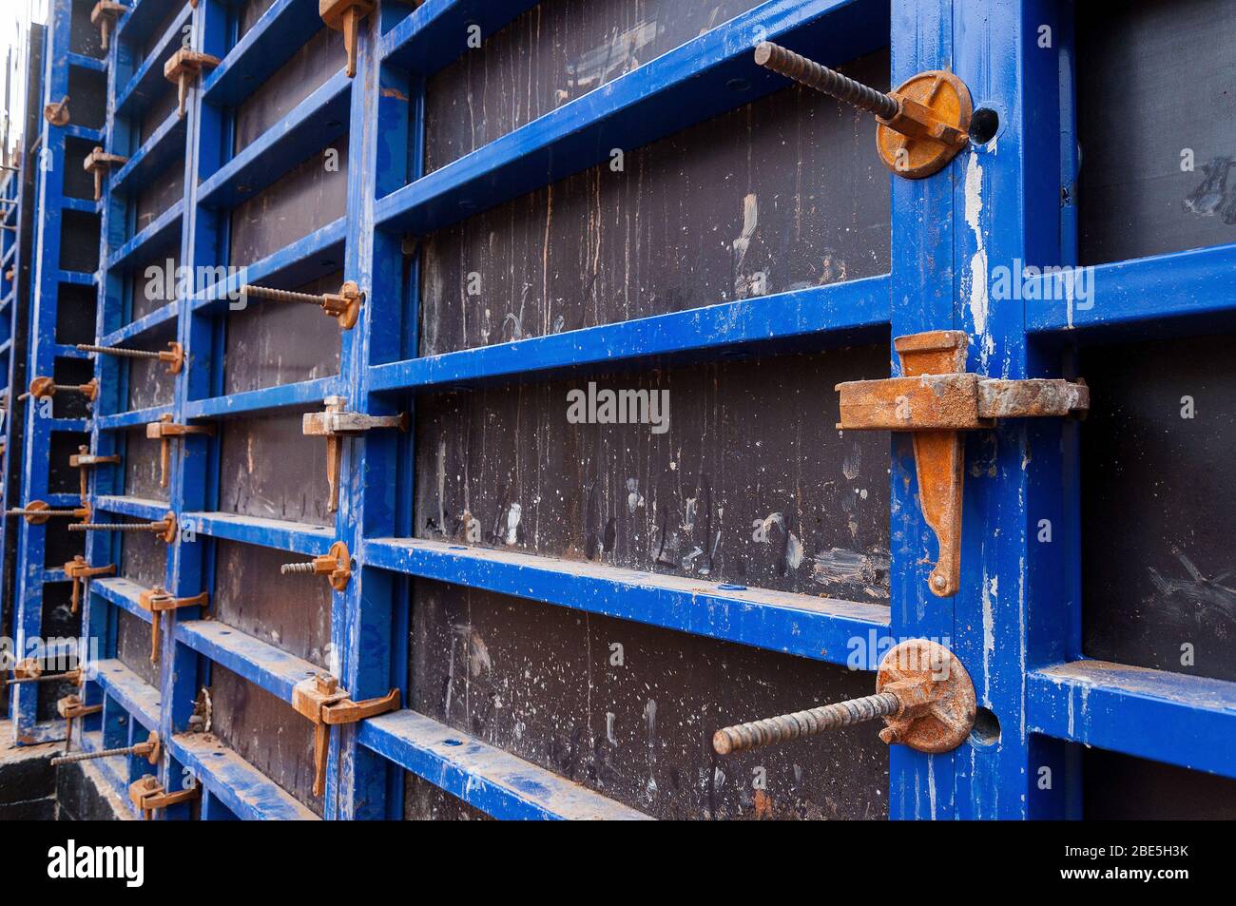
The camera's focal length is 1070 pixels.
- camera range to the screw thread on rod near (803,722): 33.5 inches
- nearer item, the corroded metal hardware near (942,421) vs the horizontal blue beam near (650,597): the corroded metal hardware
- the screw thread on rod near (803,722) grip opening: 0.7 inches
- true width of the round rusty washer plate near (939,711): 3.9 inches
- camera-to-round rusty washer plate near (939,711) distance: 36.1 inches
